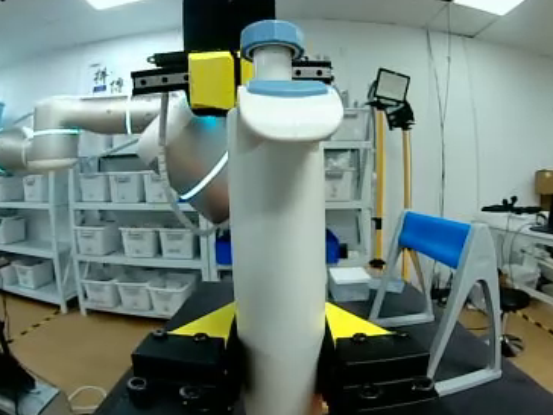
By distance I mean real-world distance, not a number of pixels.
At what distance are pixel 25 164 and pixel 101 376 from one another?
4.851 feet

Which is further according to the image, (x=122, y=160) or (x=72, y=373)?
(x=122, y=160)

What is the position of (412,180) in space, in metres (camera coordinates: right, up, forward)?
(1.206, 0.234, 2.662)

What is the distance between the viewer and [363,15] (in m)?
2.486

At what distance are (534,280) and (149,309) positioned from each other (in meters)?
3.325

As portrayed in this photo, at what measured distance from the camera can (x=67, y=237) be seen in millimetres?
2644

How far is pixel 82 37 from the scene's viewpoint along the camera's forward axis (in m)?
2.539

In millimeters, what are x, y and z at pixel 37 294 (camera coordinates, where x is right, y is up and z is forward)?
(-2243, -845, 2315)

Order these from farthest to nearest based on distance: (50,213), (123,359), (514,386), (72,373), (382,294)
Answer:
(50,213) → (123,359) → (72,373) → (382,294) → (514,386)

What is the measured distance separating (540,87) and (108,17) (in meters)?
4.644

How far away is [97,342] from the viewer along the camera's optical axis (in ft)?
6.168

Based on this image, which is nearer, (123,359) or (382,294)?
(382,294)

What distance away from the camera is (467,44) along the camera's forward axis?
8.485 feet

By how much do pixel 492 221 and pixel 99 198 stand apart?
3138mm

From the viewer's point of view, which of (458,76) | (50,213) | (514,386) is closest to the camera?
(514,386)

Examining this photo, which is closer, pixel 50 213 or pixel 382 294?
pixel 382 294

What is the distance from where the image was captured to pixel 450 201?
2.679m

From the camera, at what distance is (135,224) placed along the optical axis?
2.638m

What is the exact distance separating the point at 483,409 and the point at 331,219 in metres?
2.397

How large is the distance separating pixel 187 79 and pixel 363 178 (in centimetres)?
244.6

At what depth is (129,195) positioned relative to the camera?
2228 mm

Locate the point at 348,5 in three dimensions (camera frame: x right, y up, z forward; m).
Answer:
(0.619, 1.737, 2.321)

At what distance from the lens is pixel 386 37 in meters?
2.605
